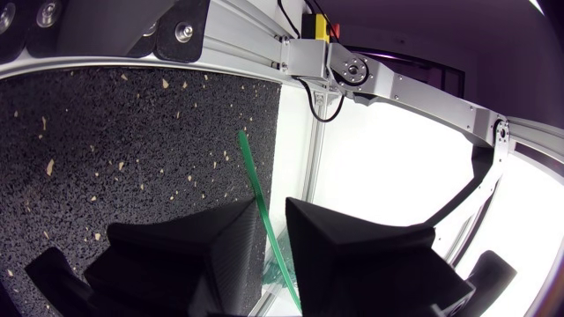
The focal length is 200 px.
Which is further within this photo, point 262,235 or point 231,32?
point 262,235

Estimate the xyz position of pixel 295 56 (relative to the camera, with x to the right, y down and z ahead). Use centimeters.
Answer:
(3.1, -13.2, 26.6)

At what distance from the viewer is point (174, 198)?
16.4 centimetres

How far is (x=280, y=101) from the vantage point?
0.385 meters

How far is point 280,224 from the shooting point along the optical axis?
554mm

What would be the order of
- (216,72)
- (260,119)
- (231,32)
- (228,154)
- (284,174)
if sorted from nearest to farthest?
(231,32), (216,72), (228,154), (260,119), (284,174)

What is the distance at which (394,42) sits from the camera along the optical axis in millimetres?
1953

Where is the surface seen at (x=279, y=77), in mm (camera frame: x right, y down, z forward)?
(8, -98, 267)

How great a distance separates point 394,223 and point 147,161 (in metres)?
0.841

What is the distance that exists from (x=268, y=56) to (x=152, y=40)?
16.3cm

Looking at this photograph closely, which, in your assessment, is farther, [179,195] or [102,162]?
[179,195]

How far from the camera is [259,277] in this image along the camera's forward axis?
0.442 m

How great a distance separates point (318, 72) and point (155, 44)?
0.731ft

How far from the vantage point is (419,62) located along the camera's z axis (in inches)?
73.32

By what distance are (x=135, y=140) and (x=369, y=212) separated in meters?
0.797

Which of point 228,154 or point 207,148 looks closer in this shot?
point 207,148

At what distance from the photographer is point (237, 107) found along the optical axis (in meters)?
0.235

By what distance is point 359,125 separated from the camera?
65.7 centimetres

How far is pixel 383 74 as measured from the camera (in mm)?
224

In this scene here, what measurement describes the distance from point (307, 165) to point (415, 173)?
41.7 cm

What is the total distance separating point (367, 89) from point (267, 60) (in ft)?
0.441

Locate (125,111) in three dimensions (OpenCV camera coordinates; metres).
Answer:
(-0.101, -0.025, 0.108)

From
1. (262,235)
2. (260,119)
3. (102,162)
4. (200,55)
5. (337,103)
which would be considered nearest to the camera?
(102,162)
